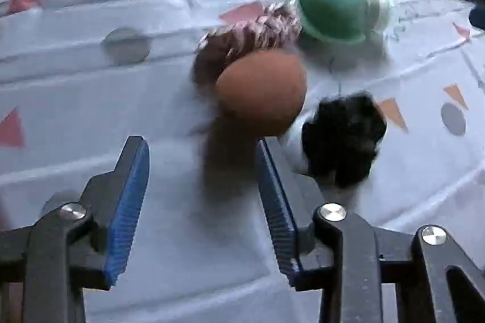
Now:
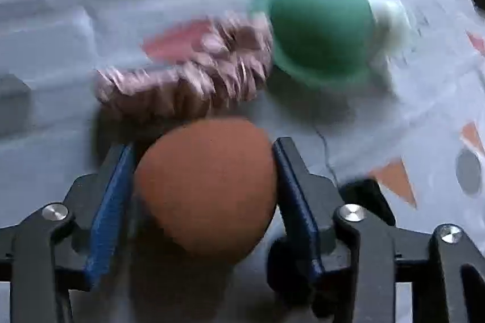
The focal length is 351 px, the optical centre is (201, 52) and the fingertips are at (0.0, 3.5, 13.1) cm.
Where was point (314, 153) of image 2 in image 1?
[330, 87]
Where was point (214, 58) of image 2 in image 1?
[266, 18]
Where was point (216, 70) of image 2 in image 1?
[268, 22]
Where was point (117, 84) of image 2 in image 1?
[209, 32]
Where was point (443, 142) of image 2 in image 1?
[430, 94]
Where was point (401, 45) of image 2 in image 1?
[389, 25]
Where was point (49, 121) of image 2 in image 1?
[161, 55]
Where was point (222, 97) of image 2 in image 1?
[273, 40]
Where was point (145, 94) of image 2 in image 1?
[227, 36]
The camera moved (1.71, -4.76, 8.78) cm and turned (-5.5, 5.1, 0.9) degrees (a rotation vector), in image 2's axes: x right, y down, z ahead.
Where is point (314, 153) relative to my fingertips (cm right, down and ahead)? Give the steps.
Match in image 1: (330, 87)
Lens distortion: noticeable, but triangulation still works here
Without the rotation = (330, 87) rotated by (5.5, -5.1, -0.9) degrees = (295, 51)
Parallax in y = 51 - 153 = -102 px
Pixels from centre = 51 - 52 = -1 px
Depth = (focal length · move down - pixels from centre · move ahead) / parallax = (351 · (-4.76) - (-1) · 8.78) / (-102) = (-1670.76 - (-8.78)) / (-102) = -1661.98 / (-102) = 16.3 cm
Right of the camera ≈ 5.6 cm
Down from the camera ≈ 5.0 cm
From the fingertips = (right, down, depth) - fingertips = (5.6, 5.0, 16.3) - (0.0, 3.5, 13.1) = (5.6, 1.5, 3.2) cm
Between the fingers? no
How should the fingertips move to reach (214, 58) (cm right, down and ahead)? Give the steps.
Match in image 1: (266, 18)
Lens distortion: small
Without the rotation = (266, 18) rotated by (5.5, -5.1, -0.9) degrees = (234, -17)
Parallax in y = -17 - 58 = -75 px
Pixels from centre = -17 - 52 = -69 px
Depth = (focal length · move down - pixels from centre · move ahead) / parallax = (351 · (-4.76) - (-69) · 8.78) / (-75) = (-1670.76 - (-605.82)) / (-75) = -1064.94 / (-75) = 14.2 cm
Right of the camera = (x - centre x) · depth / focal length = (214 - 201) · 14.2 / 351 = 0.5 cm
Down from the camera = (y - centre y) · depth / focal length = (58 - 52) · 14.2 / 351 = 0.2 cm
From the fingertips = (right, down, depth) - fingertips = (0.5, 0.2, 14.2) - (0.0, 3.5, 13.1) = (0.5, -3.3, 1.1) cm
Between the fingers? no
